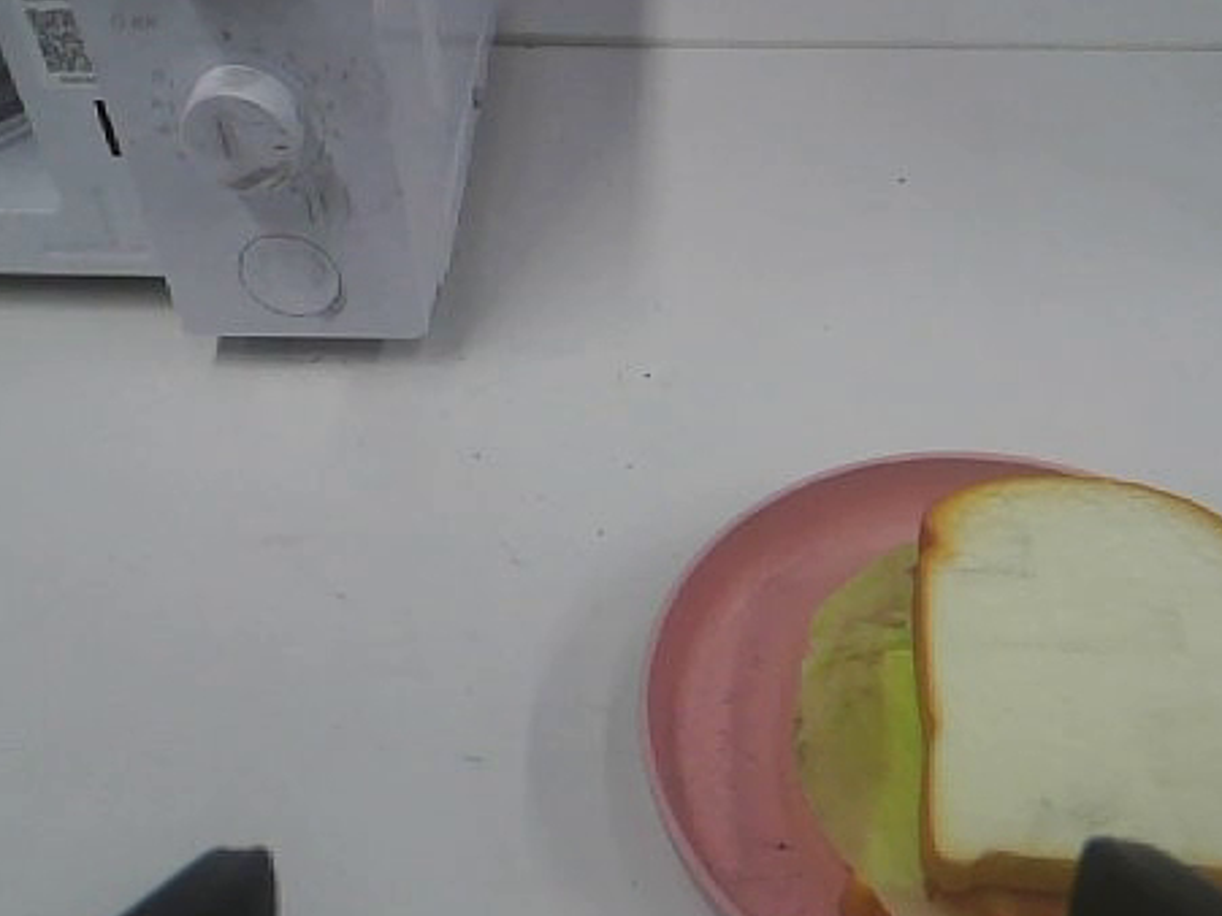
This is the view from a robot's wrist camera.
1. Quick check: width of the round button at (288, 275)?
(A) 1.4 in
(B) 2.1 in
(A)
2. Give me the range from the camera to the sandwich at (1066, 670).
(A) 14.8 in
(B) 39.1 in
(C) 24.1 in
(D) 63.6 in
(A)
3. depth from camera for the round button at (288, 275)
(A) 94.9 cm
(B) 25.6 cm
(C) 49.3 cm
(C)
